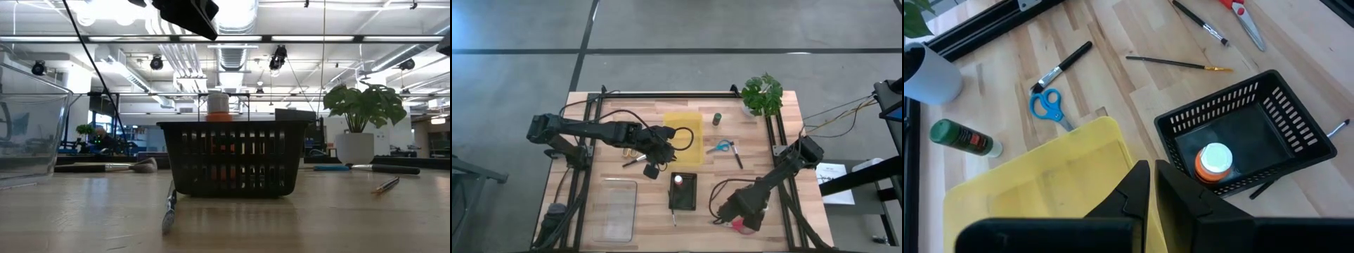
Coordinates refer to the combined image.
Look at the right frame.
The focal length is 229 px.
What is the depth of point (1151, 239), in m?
0.28
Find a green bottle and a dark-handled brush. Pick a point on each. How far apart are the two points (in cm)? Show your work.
Green bottle: at (964, 138), depth ≈ 31.5 cm
Dark-handled brush: at (1062, 64), depth ≈ 40.4 cm
Offset across the image ≈ 16.8 cm
Depth offset = 40.4 − 31.5 = 8.9 cm
Straight-line distance = √(offset across the image² + depth offset²) = √(16.8² + 8.9²) = 19.0 cm
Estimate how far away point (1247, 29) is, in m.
0.35
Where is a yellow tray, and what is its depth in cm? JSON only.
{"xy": [1044, 183], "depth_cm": 34.2}
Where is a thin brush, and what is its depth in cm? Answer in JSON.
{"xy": [1178, 63], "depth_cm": 35.6}
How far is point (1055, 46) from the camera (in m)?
0.44
